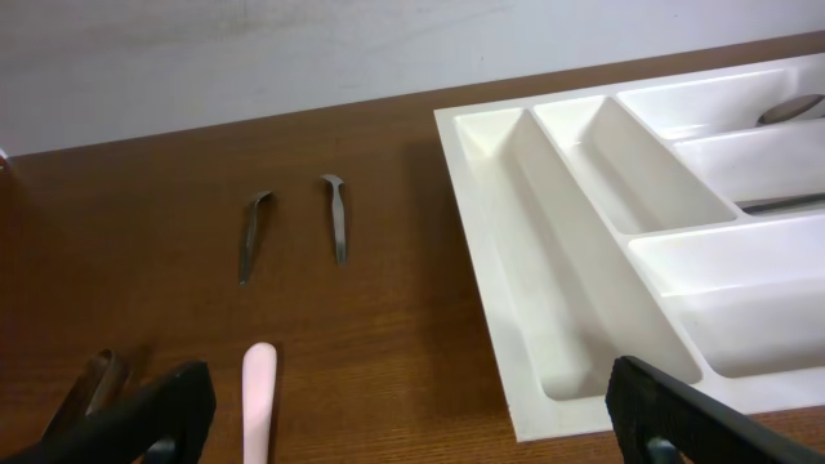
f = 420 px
TCP lateral offset to the tray seen at column 609, row 174:
183mm to the right
fingertip-to-pink handle seen at column 259, row 358 distance:
210mm
the tray seen at column 609, row 174 offset from the gripper tips along pointing direction:
307mm
